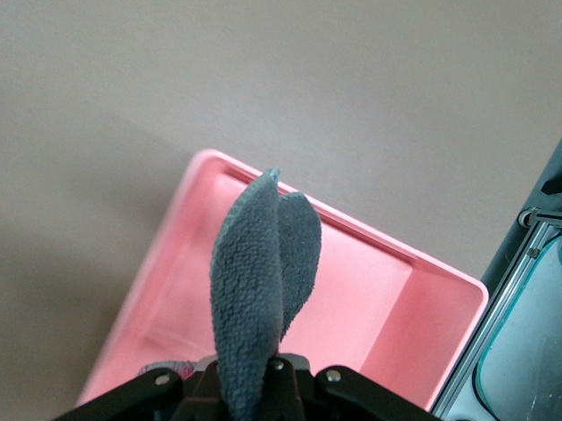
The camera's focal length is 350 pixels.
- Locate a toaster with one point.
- This photo doesn't show any toaster.
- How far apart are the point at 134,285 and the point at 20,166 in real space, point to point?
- About 15.0 cm
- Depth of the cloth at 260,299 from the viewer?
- About 11.0 cm
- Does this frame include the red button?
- No
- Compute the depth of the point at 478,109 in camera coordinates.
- About 34.6 cm
